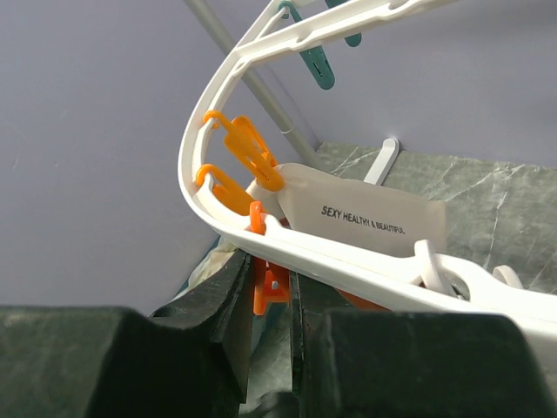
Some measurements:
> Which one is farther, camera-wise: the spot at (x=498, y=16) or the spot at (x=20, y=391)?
Looks like the spot at (x=498, y=16).
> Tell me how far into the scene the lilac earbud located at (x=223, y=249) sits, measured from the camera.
I don't see the lilac earbud anywhere in the frame.
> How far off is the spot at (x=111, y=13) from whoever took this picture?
It's roughly 21.5 inches from the lens.
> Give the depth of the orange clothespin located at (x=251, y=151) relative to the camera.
8.6 inches from the camera.
